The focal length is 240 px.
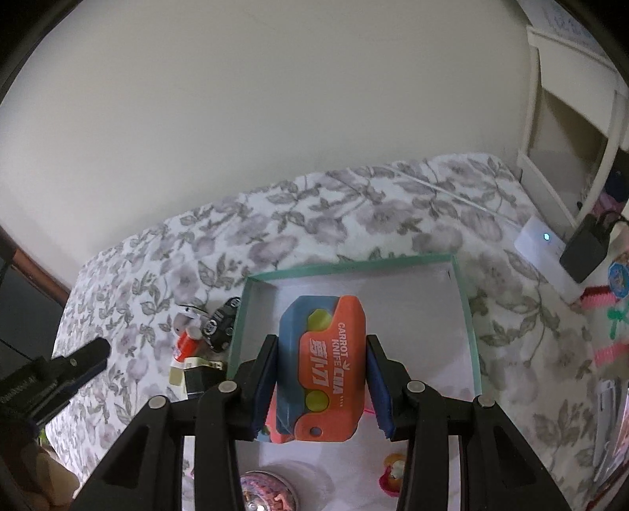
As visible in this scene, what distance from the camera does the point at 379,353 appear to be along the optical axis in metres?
0.10

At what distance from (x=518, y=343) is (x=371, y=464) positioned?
18.7 centimetres

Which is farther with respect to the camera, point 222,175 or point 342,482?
point 222,175

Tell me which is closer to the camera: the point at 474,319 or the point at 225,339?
the point at 474,319

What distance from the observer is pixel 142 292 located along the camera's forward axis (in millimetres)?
376

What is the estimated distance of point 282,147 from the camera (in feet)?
1.26

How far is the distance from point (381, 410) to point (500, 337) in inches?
7.80

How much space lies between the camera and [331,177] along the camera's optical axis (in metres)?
0.39

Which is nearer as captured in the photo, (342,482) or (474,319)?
(342,482)

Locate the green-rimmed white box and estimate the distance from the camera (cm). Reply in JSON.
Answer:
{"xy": [354, 265], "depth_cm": 25.1}

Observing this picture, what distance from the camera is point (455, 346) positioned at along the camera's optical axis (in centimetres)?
19.2

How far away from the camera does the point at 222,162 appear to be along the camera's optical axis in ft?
1.32

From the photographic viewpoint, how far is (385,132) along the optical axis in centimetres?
35.0

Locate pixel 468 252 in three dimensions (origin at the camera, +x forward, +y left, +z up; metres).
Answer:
(0.246, -0.181, 0.008)

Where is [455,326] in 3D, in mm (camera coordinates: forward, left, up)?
(203, -139, -67)

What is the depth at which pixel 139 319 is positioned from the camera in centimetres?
33.8

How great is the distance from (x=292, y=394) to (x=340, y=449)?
139 mm

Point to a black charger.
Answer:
[583, 252]

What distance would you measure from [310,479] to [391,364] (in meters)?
0.18
